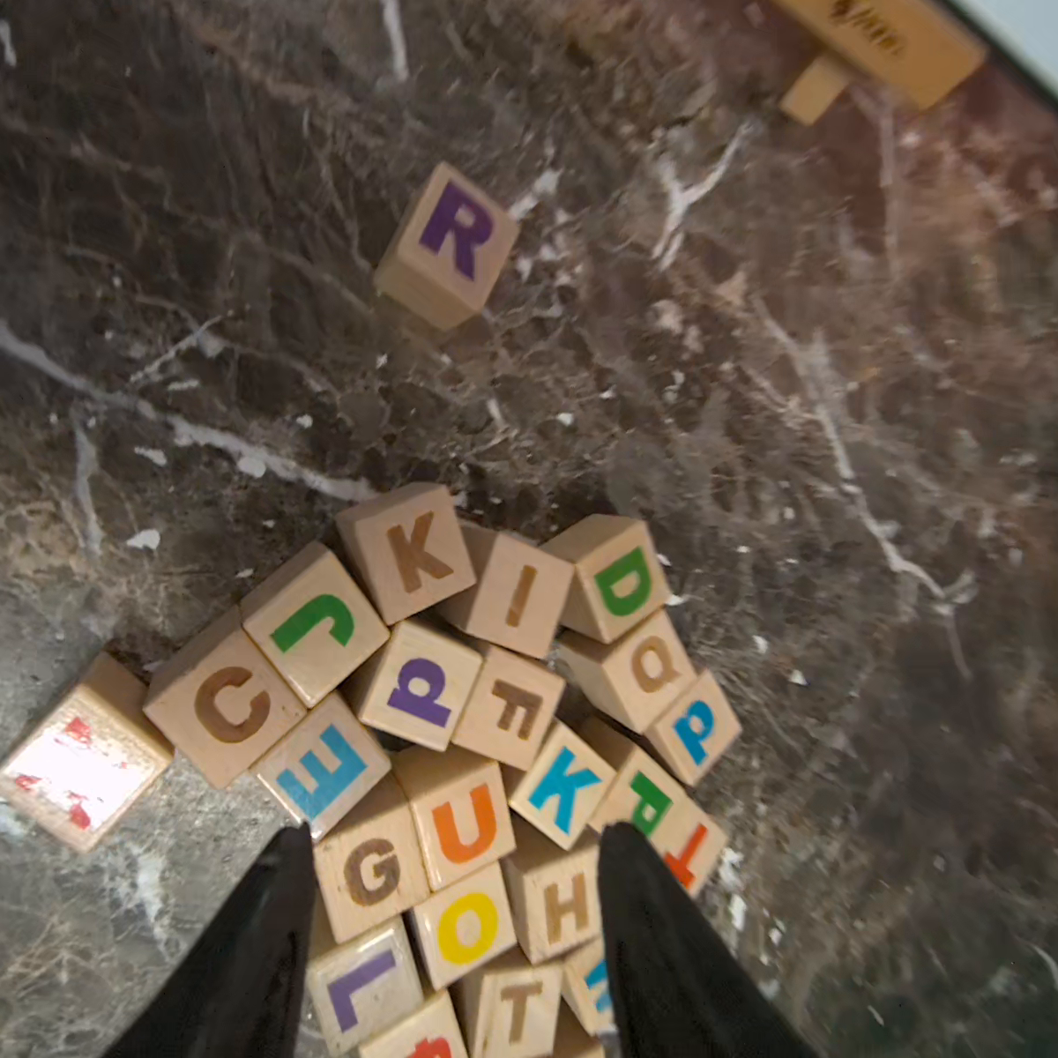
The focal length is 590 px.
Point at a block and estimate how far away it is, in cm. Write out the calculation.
Position in the image: (81, 769)
Endpoints: (44, 717), (135, 800)
Size in the image = sqrt((135 - 44)^2 + (800 - 717)^2) = 123 px
Real size: about 2.9 cm
Distance from the camera = focal length * real size / size in the image = 590 * 2.9 / 123 = 13.9 cm
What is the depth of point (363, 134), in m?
0.188
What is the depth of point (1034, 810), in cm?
34.1
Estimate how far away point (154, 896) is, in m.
0.179
